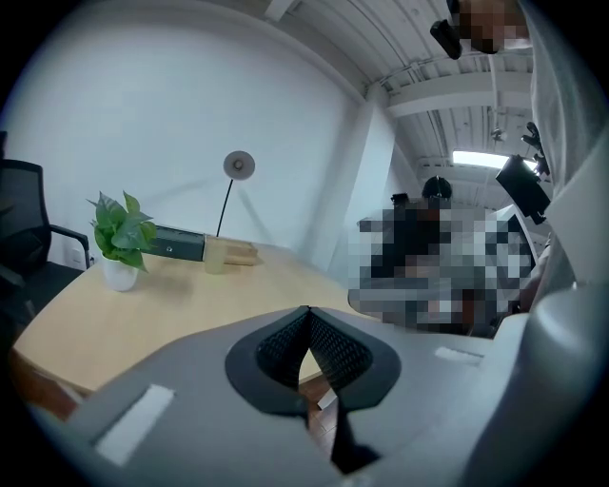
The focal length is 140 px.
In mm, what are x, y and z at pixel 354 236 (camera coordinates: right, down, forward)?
(471, -47, 1368)

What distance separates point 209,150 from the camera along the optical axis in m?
0.74

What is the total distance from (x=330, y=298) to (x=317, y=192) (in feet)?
3.31

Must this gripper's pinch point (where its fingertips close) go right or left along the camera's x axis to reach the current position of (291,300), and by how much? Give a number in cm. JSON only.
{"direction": "left", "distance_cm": 5.7}

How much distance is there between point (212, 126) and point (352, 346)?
3.999 feet

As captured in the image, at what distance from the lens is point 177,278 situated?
0.33 metres

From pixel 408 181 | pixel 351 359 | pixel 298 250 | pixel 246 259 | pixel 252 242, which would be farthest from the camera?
pixel 408 181

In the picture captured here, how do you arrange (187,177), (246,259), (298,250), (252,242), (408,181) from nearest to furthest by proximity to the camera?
(246,259) < (187,177) < (252,242) < (298,250) < (408,181)

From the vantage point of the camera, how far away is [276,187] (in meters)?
1.08

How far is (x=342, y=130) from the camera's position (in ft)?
4.11

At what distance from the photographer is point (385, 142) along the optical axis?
1338 mm

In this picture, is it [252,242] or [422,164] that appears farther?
[422,164]

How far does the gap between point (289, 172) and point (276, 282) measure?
0.91 metres

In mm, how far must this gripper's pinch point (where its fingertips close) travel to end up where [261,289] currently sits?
400

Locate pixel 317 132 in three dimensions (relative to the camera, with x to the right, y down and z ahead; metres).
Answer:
(0.099, -0.989, 1.124)

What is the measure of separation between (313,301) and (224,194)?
0.89m

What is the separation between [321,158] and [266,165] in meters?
0.53

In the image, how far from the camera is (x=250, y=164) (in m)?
0.57

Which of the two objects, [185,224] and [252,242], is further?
[252,242]

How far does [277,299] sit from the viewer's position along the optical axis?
436 mm

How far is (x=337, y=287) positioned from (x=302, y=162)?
1.03 meters

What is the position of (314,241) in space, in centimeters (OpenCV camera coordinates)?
(8.0, 0.0, 141.8)

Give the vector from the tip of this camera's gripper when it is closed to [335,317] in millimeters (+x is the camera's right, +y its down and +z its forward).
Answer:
(12, -2, -20)

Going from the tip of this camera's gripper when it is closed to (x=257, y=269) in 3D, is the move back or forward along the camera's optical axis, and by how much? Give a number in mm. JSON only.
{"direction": "forward", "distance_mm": 502}

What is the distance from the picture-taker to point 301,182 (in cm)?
118.3

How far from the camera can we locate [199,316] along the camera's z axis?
0.25m
